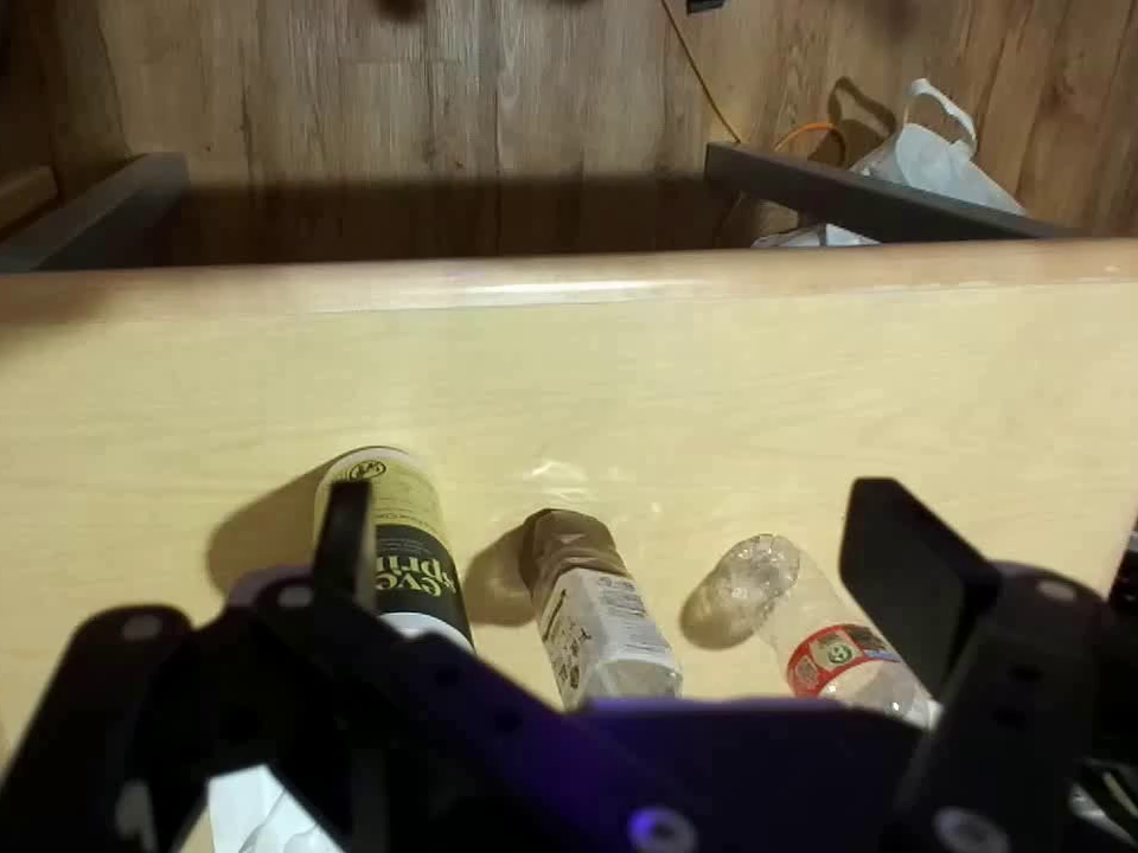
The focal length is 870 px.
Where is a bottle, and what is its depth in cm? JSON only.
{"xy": [607, 647], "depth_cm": 47.9}
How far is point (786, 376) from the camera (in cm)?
60.0
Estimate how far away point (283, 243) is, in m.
1.294
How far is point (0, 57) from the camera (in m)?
1.138
